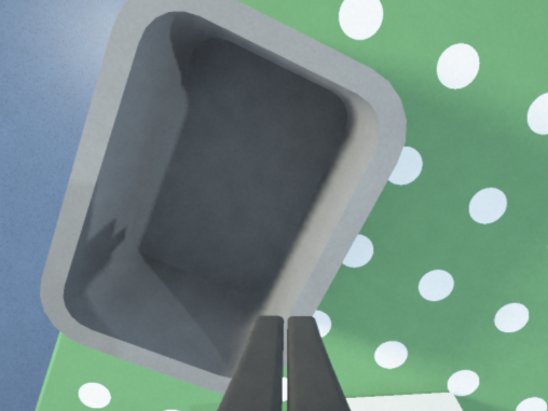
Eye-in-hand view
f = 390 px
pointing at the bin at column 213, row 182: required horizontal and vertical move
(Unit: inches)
1.1 left, 0.8 up
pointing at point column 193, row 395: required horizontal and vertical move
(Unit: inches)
1.7 left, 3.1 down
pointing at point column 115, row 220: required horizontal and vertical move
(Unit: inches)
2.1 left, 0.5 up
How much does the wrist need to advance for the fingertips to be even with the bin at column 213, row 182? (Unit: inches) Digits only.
2.3
